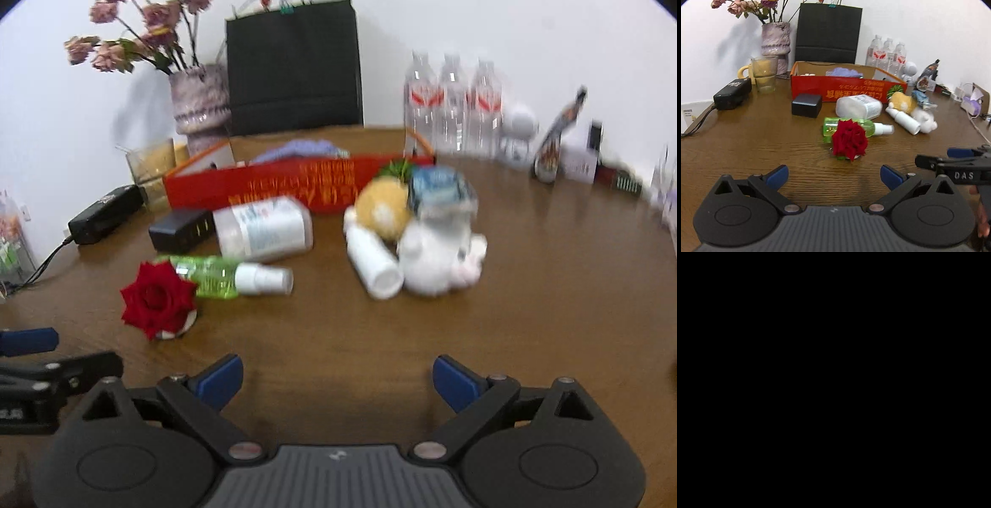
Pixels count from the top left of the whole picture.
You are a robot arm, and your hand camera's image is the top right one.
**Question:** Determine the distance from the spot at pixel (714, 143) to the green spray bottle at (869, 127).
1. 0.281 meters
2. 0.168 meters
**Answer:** 1

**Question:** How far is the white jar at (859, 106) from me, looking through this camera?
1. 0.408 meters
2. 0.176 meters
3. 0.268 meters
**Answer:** 3

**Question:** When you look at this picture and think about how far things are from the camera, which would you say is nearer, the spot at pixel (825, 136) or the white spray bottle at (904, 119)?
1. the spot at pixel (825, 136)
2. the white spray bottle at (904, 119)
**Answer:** 1

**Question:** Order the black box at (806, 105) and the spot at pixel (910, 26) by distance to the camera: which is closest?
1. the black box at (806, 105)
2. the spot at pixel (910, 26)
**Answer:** 1

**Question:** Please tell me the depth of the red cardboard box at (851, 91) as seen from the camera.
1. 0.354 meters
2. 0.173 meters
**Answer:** 1

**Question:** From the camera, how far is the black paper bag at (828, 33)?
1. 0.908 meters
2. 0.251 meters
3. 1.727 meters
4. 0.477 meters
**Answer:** 4

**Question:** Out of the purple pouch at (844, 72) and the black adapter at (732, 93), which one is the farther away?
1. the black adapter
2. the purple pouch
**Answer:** 2

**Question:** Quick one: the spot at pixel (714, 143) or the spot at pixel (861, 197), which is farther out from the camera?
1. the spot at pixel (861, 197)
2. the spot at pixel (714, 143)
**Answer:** 2

